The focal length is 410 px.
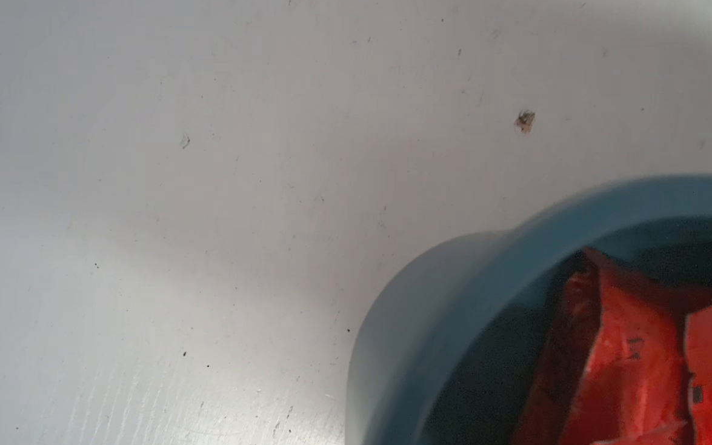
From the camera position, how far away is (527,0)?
21.9 centimetres

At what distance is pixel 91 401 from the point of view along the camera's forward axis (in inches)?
6.81

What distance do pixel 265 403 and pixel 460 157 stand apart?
14.8 cm

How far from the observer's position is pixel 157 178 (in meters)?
0.184

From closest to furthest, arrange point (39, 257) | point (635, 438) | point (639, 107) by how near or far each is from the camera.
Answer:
point (635, 438)
point (39, 257)
point (639, 107)

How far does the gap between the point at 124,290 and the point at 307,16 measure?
14.7 cm

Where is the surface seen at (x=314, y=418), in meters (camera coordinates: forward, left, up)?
(0.191, 0.021, -0.091)

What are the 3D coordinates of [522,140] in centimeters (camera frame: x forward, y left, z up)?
(21.6, -8.1, 3.6)

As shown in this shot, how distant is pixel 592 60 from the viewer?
22.4cm

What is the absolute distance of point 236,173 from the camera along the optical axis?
7.49 inches

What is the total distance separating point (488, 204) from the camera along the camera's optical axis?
0.694 feet

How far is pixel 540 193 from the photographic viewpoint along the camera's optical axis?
217mm

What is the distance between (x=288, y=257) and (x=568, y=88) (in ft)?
0.525

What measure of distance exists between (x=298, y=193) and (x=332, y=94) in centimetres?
4.6

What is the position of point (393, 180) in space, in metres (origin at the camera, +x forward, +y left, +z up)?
(0.204, -0.017, 0.017)

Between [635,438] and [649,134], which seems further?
[649,134]

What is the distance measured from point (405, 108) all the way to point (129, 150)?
0.131 metres

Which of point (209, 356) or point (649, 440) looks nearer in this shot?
point (649, 440)

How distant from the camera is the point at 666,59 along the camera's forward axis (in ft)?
0.755

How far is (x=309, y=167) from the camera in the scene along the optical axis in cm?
19.7

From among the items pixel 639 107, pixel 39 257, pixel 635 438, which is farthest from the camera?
pixel 639 107
